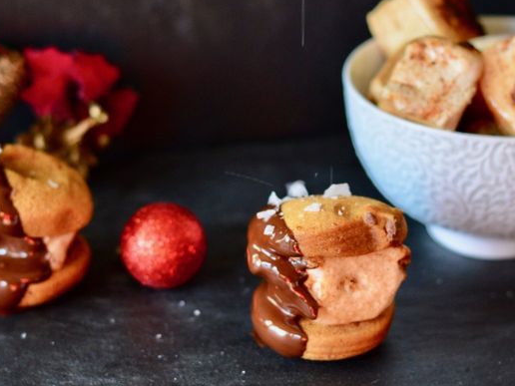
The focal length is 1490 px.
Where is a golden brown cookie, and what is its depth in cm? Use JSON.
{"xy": [325, 273], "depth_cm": 49.8}
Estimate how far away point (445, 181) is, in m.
0.544
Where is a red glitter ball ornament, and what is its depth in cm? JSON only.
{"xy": [163, 245], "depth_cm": 54.6}
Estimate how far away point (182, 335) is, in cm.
53.2
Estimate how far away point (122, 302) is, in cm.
55.1
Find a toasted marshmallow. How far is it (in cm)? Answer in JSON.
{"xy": [423, 14], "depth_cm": 57.9}
